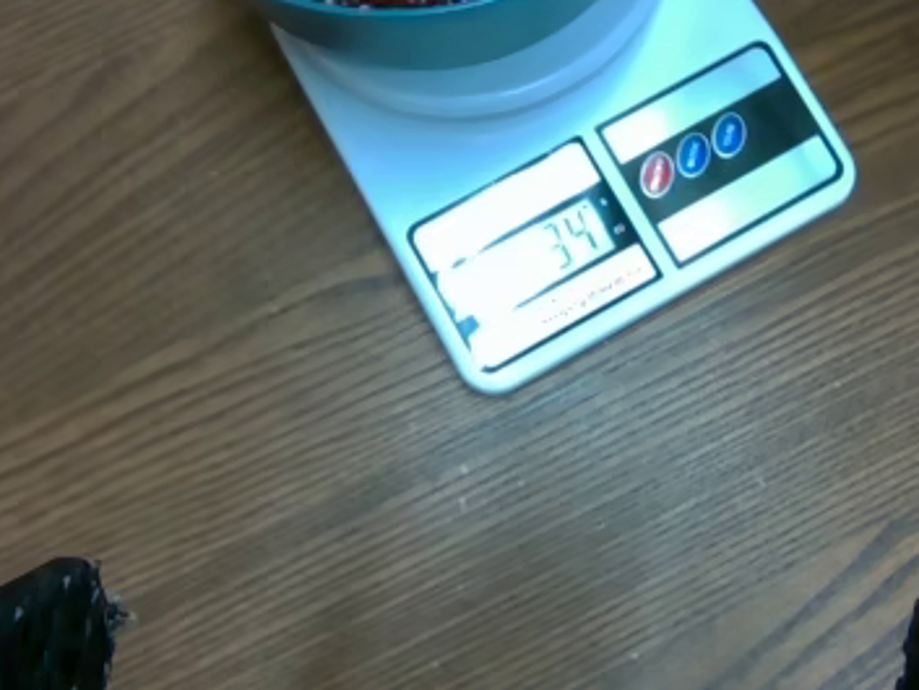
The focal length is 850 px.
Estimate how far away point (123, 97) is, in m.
0.321
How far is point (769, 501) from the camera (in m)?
0.276
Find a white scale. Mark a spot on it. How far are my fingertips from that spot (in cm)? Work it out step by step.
Where the fingertips would meet: pixel (511, 610), depth ~ 9.5 cm
White scale: pixel (579, 173), depth ~ 28.4 cm
Forward = object depth - fingertip depth = 28.4 - 9.5 = 18.9 cm
Right of the fingertips ~ 2.1 cm
Down from the fingertips ~ -8.0 cm
Total distance = sqrt(forward**2 + right**2 + down**2) = sqrt(18.9**2 + 2.1**2 + (-8.0)**2) = 20.6 cm
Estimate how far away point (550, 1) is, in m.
0.226
